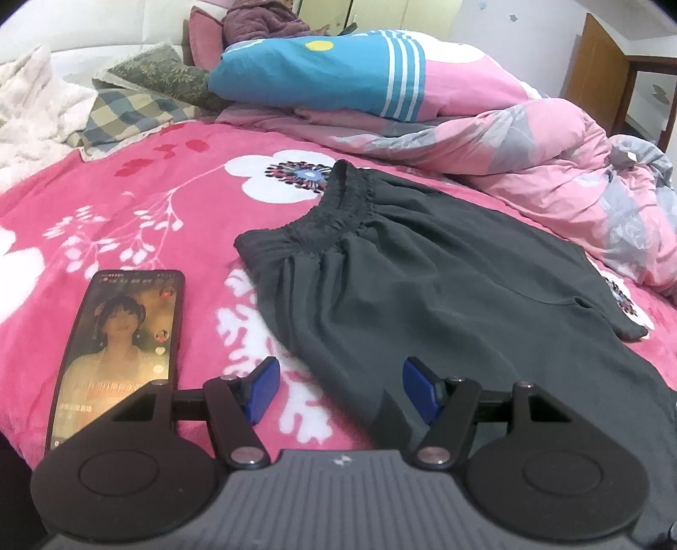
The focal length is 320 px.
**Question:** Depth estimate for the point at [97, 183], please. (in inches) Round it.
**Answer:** About 12 in.

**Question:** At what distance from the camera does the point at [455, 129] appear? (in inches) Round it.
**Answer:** About 21 in.

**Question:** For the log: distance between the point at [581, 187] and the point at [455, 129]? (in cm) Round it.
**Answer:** About 37 cm.

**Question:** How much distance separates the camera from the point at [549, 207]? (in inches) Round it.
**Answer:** About 23 in.

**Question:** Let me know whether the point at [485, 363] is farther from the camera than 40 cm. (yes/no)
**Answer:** No.

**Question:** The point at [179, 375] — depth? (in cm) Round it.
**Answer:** About 15 cm.

